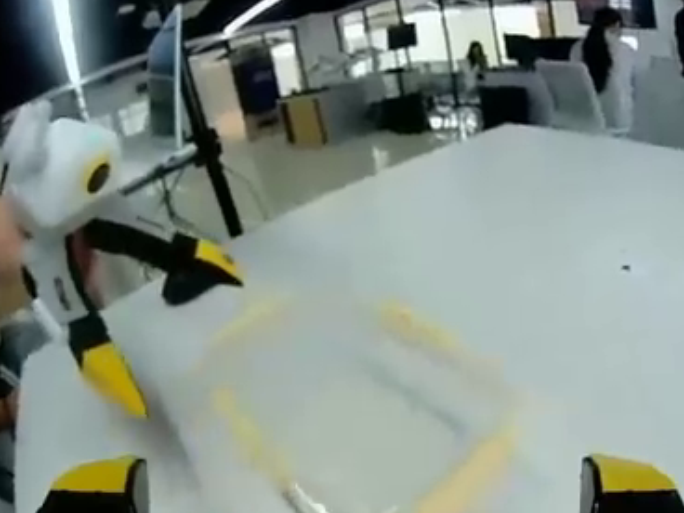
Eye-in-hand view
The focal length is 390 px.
(1) How far away does the container at (355, 415) sit from the point where this was shot in mm?
Solution: 256
(2) hey which is further back, the spot at (223, 203) or the spot at (246, 480)
Solution: spot at (223, 203)
(3) Give the depth of the black stand at (209, 149) relative to the camera. I need it in mm.
Solution: 752
(4) How far do you reckon the black stand at (209, 149) is from the spot at (341, 434) in mm?
Solution: 667
(5) Distance of the spot at (666, 302) from the lens in mm?
Solution: 264
(6) From this vantage point, how far off is the spot at (162, 64) in mm?
Solution: 607
(7) Camera-to-spot at (151, 153) range in mm?
Solution: 672
